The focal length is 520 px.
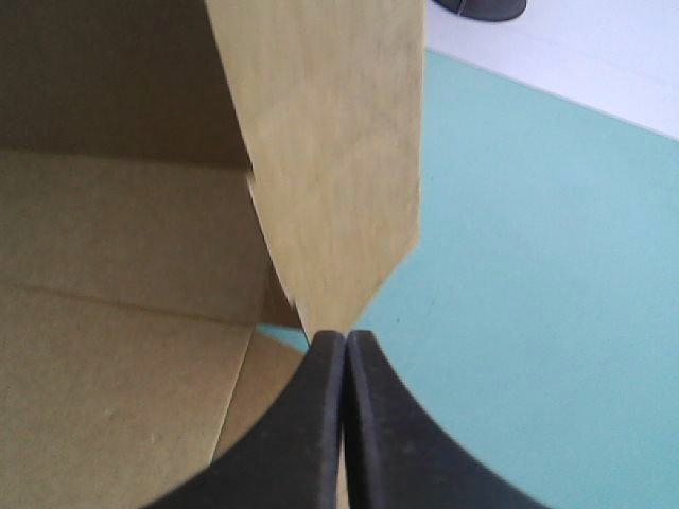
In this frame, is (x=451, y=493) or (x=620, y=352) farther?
(x=620, y=352)

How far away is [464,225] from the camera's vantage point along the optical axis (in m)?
0.52

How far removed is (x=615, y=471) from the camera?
0.39m

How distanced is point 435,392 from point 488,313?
0.09m

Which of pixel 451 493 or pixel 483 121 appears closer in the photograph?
pixel 451 493

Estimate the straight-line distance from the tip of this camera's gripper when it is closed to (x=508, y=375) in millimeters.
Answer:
342

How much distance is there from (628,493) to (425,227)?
262mm

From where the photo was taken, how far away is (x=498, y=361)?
43.1 cm

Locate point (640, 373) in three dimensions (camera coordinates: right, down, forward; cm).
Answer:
(25.3, 12.1, 44.3)

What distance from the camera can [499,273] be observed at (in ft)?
1.59

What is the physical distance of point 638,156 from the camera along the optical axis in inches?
24.38

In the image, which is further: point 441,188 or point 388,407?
point 441,188

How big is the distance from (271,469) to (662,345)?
49.7 cm

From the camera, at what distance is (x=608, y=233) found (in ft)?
1.76

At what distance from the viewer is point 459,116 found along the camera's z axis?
61.7 centimetres

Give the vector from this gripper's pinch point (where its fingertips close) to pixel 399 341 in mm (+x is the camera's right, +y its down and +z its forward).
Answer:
(48, 59, 305)

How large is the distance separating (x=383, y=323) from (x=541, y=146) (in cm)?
31.1

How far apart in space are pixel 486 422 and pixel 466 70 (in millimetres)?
449

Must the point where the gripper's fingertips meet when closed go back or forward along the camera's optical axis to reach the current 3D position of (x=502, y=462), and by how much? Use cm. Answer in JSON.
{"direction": "forward", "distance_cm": 25.9}

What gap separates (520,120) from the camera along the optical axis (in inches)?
24.72

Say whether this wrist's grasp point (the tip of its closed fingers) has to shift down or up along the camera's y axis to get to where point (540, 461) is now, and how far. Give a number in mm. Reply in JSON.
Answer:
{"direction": "down", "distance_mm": 137}

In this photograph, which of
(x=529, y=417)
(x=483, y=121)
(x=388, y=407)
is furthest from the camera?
(x=483, y=121)

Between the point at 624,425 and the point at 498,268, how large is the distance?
15.8cm

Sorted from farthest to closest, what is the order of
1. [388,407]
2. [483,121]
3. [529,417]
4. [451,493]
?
[483,121] > [529,417] > [388,407] > [451,493]

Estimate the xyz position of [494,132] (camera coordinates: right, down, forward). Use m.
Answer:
(0.181, -0.113, 0.609)

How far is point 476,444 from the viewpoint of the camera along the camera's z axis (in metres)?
0.39

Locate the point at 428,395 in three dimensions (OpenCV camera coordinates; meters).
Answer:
(0.069, 0.127, 0.404)
